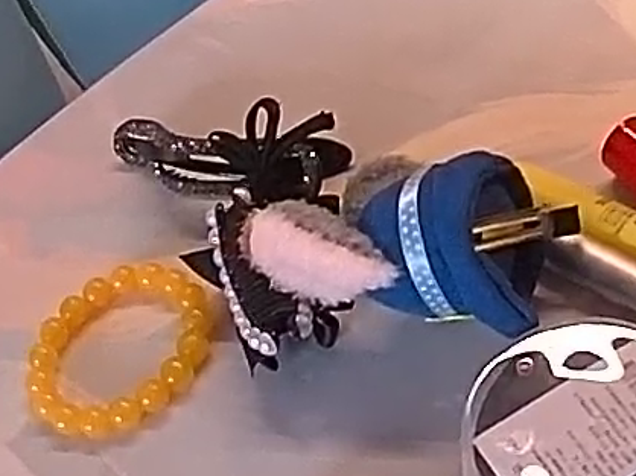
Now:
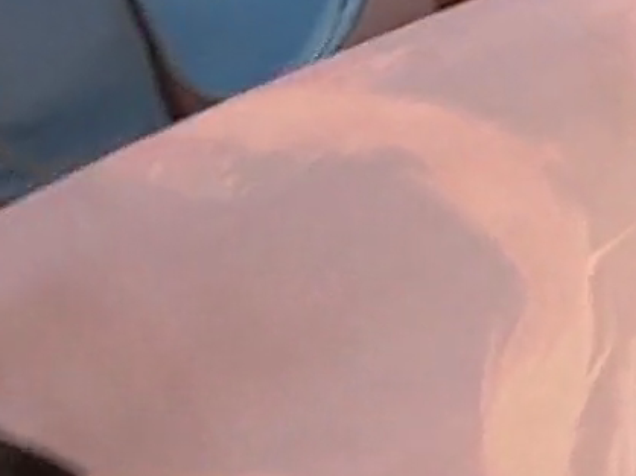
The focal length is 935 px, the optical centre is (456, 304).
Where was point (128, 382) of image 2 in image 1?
[334, 100]
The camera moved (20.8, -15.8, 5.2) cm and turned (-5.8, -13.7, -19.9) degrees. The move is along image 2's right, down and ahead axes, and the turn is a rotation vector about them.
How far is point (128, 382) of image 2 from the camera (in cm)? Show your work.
Same point in image 1: (334, 100)
Lens distortion: too large to triangulate
Estimated depth: about 34.4 cm
